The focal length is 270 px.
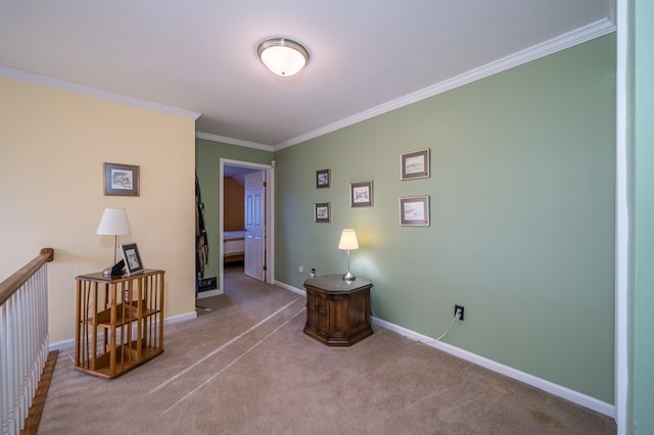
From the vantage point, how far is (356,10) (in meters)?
1.65

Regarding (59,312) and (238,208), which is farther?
(238,208)

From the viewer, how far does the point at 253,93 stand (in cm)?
273

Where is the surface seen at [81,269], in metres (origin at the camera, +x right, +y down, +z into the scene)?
(-2.39, 0.50, 2.63)

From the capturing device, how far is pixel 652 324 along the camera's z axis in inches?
16.5

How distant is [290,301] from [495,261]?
270cm

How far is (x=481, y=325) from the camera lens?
7.54 ft

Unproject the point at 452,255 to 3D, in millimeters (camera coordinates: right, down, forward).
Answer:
(1156, 354, 2492)

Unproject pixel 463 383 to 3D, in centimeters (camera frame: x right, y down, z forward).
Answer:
(104, 126, 205)

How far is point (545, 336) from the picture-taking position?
198 centimetres

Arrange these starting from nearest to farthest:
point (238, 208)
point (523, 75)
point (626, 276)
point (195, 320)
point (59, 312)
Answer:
1. point (626, 276)
2. point (523, 75)
3. point (59, 312)
4. point (195, 320)
5. point (238, 208)

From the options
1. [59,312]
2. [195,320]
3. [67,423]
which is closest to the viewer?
[67,423]

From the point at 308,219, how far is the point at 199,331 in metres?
2.05

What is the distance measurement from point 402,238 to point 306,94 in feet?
5.91

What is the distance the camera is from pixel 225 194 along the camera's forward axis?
7289 mm

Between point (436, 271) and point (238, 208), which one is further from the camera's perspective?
point (238, 208)

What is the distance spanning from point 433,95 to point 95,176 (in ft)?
11.3

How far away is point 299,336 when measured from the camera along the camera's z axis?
2820mm

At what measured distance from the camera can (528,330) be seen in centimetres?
205

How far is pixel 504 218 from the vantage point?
218 centimetres

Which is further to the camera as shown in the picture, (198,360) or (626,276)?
(198,360)

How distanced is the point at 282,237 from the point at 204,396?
2.97 metres

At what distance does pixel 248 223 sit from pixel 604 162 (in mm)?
5130
